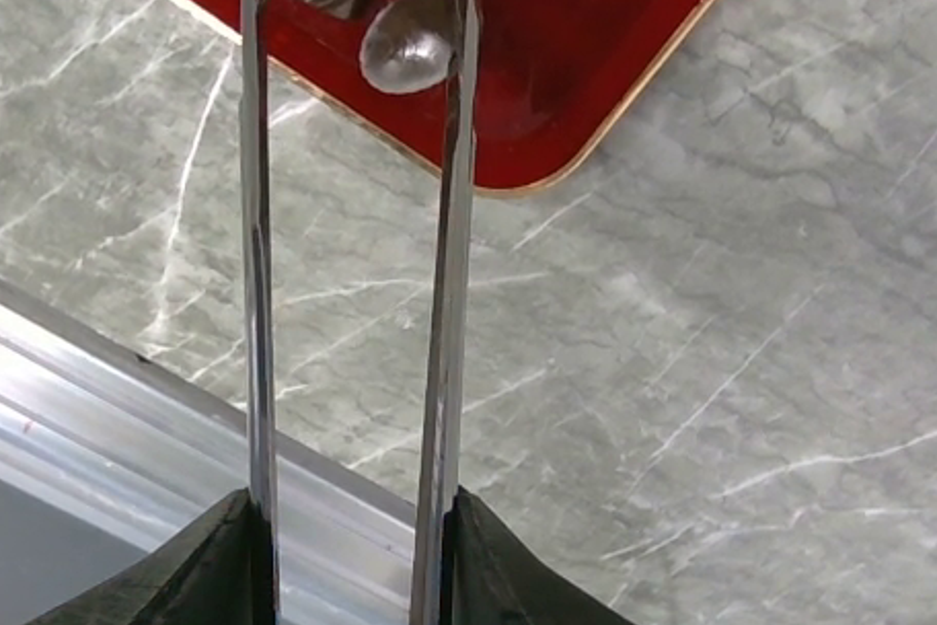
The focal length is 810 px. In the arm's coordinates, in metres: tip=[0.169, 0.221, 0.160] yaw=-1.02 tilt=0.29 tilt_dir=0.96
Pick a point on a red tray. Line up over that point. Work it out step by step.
Red tray: at (586, 1)
Where the gripper would land: (423, 209)
Error right in the picture ≈ 0.045 m
Error up in the picture ≈ 0.065 m
Picture right, in the arm's axes = (cos(yaw), sin(yaw)) = (cos(-1.02), sin(-1.02)) = (0.523, -0.852)
Picture up, in the arm's axes = (-sin(yaw), cos(yaw)) = (0.852, 0.523)
Move = error right · picture right + error up · picture up = 0.045 · (0.523, -0.852) + 0.065 · (0.852, 0.523) = (0.079, -0.004) m
Goal = tip + move = (0.169, 0.221) + (0.079, -0.004) = (0.248, 0.217) m
Length of the move = √(0.079² + (-0.004)²) = 0.079 m
Lined up before moving (within 0.02 m)? 0.079 ≥ 0.02, so no
